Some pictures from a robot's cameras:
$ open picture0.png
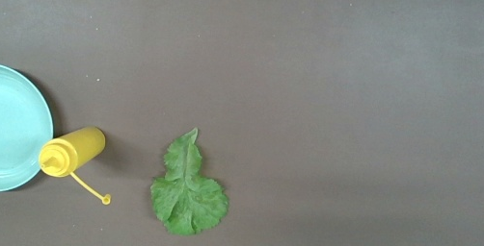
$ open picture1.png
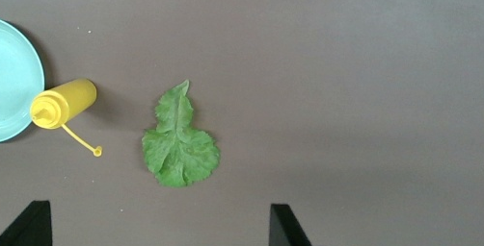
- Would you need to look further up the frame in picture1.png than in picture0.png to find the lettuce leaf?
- Yes
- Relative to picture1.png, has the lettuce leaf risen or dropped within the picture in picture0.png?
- Dropped
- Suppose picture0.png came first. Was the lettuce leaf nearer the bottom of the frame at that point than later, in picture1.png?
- Yes
